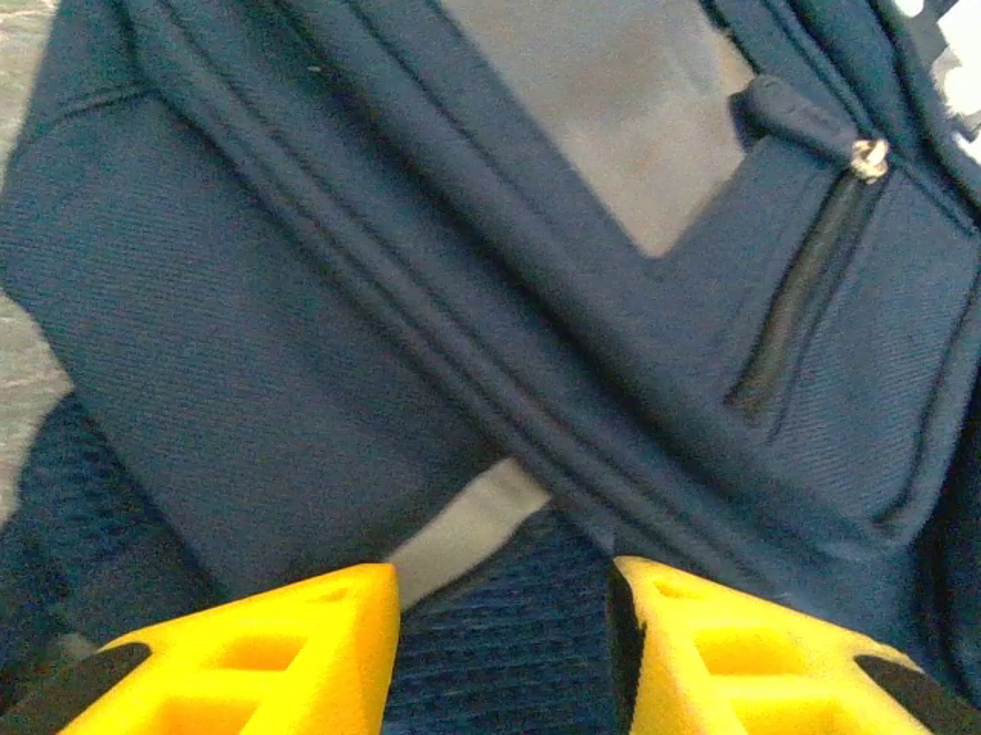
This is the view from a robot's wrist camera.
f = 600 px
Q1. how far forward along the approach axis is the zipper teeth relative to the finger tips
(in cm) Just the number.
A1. 6

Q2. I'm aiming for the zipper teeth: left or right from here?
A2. right

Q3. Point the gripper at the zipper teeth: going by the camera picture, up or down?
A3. up

